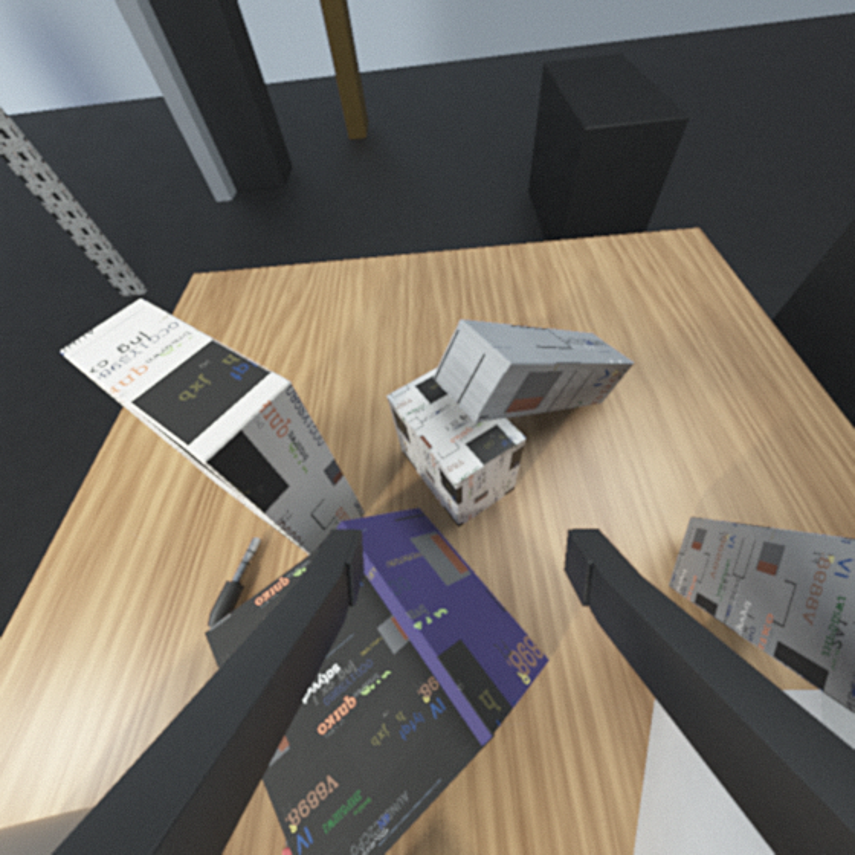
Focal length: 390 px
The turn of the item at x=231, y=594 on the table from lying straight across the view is 76 deg.
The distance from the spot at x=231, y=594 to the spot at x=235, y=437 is 15 centimeters.
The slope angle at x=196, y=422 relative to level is 0 deg.
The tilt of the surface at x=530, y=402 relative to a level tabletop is 90 deg.
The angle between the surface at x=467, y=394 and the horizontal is 57 deg.
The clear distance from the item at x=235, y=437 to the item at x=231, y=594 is 1 centimeter.
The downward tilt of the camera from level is 55 deg.
